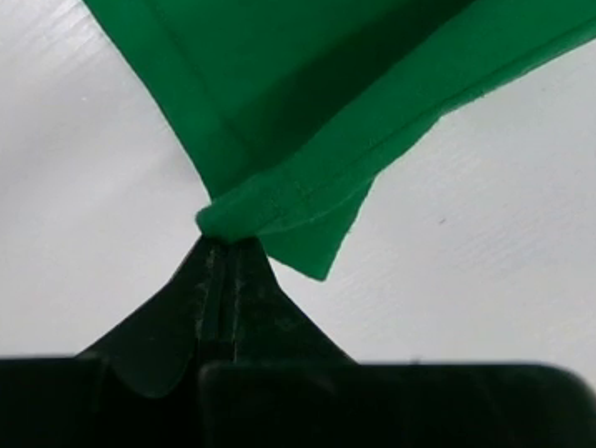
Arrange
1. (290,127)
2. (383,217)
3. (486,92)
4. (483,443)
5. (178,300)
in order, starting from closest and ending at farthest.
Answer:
(483,443), (178,300), (486,92), (290,127), (383,217)

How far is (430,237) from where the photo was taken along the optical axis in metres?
0.265

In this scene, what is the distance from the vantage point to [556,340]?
0.288 metres

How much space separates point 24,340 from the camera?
290 millimetres

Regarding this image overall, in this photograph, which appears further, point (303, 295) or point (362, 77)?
point (303, 295)

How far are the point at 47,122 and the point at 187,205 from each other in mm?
62

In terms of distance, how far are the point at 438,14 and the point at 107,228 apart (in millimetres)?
151

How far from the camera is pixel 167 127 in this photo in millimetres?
241

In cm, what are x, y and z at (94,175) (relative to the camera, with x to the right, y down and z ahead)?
(-8.0, -1.9, 25.1)

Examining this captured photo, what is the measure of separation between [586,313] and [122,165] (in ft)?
0.657

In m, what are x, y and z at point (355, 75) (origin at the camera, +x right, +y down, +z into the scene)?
(0.020, -0.052, 0.225)

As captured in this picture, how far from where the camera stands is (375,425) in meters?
0.033

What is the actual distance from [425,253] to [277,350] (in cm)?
19.5

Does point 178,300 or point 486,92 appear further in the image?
point 486,92

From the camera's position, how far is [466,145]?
24.6 cm

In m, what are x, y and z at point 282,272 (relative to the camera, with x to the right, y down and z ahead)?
(-0.007, 0.020, 0.272)

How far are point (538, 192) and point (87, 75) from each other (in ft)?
0.578

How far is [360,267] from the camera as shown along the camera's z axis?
272 millimetres

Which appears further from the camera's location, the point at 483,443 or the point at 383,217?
the point at 383,217

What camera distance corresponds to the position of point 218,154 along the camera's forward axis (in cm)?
24.2

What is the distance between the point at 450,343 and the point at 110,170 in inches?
6.33

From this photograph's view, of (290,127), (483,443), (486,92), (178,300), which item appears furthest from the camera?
(290,127)

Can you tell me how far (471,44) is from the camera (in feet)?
0.675
